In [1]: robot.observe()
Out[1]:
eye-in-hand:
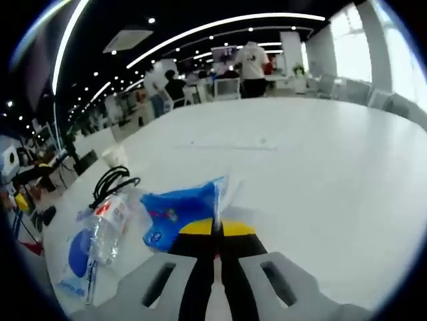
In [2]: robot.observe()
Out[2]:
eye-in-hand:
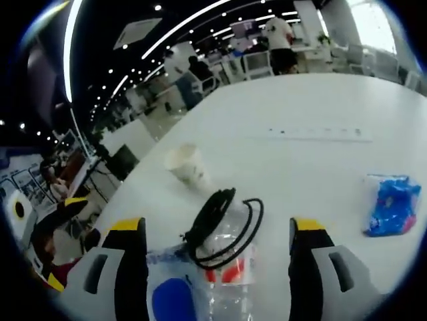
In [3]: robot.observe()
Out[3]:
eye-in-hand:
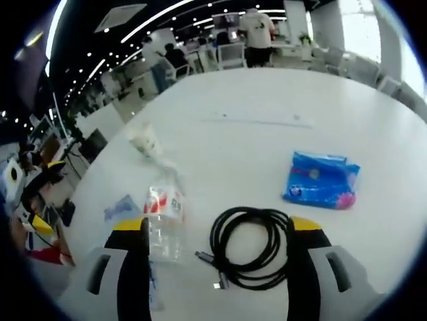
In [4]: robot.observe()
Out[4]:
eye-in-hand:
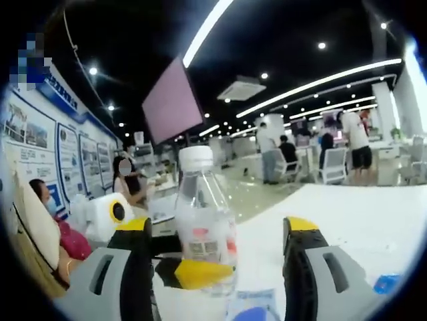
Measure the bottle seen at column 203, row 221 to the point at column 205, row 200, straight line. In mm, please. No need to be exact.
Approximately 18 mm.
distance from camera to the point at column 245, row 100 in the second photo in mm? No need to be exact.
Around 535 mm.
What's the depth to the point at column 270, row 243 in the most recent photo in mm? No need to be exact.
Approximately 445 mm.
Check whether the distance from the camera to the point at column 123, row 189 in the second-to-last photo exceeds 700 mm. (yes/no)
No
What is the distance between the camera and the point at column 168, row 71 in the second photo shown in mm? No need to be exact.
Its depth is about 2881 mm.
